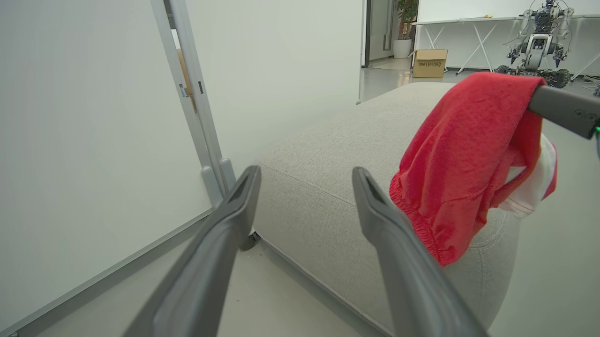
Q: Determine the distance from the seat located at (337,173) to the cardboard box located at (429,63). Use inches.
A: Around 133.2 inches, point to point.
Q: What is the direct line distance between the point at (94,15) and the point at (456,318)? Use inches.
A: roughly 28.4 inches
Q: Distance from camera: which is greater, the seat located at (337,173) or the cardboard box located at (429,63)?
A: The cardboard box sits farther back.
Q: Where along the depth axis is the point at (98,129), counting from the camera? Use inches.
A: The depth is 20.6 inches.
